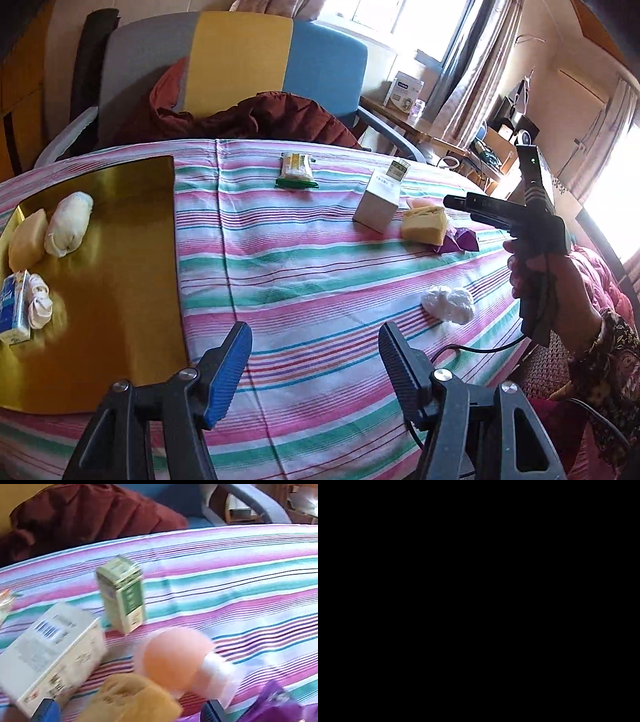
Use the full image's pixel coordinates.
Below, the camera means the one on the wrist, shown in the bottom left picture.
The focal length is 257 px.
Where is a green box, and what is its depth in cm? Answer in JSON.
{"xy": [123, 592], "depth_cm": 22.1}
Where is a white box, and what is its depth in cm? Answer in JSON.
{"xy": [48, 654], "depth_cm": 19.1}
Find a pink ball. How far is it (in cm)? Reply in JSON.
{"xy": [175, 658], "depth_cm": 19.7}
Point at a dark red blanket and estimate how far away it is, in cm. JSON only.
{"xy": [86, 511], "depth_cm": 48.3}
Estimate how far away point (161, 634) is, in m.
0.217
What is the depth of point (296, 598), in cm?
26.6
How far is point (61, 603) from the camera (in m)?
0.229
